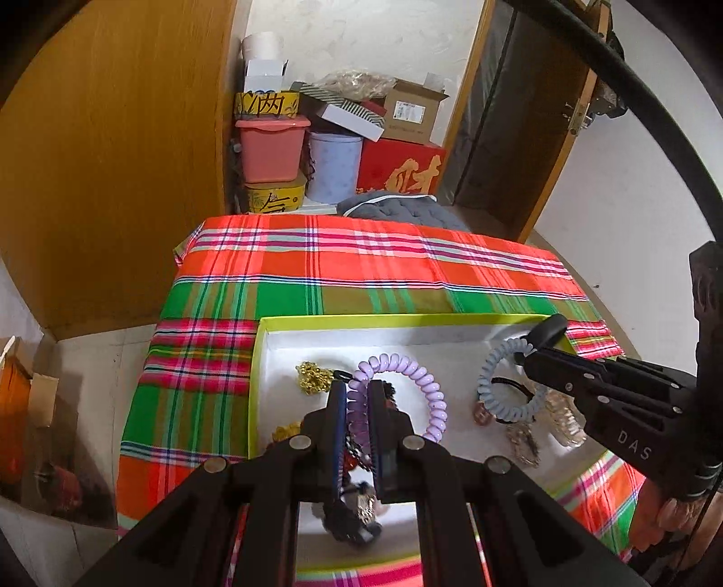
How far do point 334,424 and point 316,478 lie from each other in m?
0.024

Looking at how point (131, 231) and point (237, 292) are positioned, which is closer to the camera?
point (237, 292)

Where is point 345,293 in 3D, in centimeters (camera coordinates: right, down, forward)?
(-1.2, -2.0, 25.2)

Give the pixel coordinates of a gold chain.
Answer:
[314,377]

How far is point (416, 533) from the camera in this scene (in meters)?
0.123

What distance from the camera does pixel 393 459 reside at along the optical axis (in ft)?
0.247

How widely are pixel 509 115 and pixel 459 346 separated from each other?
1.946 metres

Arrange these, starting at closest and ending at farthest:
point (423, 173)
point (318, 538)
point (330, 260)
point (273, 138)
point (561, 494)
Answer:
point (318, 538)
point (561, 494)
point (330, 260)
point (273, 138)
point (423, 173)

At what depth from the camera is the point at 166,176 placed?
17.00 inches

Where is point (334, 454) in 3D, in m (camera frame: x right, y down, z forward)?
(-0.007, 0.042, 0.076)

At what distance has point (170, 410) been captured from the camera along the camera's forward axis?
0.146 metres

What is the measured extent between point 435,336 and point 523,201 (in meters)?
1.958

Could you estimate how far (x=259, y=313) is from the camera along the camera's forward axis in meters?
0.216

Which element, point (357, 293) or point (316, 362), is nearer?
point (316, 362)

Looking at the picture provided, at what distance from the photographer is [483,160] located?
154.5cm

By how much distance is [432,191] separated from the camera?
1.156 meters

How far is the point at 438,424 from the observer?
0.402 feet

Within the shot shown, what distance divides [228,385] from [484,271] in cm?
30.9

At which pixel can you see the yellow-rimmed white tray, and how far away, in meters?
(407, 322), 0.204 meters

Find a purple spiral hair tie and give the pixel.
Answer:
(418, 375)
